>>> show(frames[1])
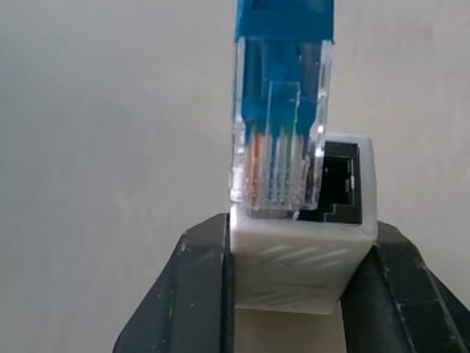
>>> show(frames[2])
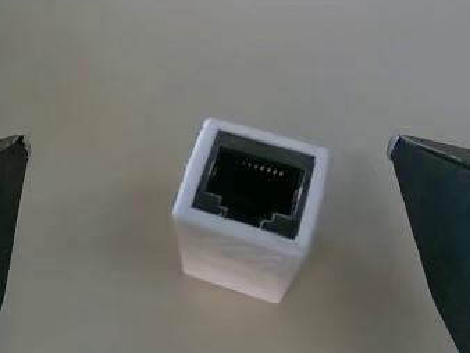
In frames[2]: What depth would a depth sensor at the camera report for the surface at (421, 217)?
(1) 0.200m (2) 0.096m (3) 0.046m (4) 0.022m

2

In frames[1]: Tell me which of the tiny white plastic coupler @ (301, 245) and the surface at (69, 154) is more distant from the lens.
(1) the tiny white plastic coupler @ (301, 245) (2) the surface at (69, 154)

2

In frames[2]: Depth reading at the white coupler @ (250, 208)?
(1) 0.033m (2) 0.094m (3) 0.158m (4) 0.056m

2

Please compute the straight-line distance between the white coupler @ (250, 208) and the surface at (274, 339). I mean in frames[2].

0.026m.

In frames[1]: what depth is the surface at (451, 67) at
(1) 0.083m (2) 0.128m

2

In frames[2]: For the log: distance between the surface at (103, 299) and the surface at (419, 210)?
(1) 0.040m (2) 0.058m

2

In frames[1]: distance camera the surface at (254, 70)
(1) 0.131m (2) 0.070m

2

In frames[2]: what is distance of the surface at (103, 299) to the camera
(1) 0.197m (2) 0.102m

2

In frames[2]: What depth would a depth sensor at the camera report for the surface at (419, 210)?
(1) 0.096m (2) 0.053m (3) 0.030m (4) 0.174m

1

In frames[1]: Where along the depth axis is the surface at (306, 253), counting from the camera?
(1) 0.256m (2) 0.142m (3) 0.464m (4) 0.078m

4

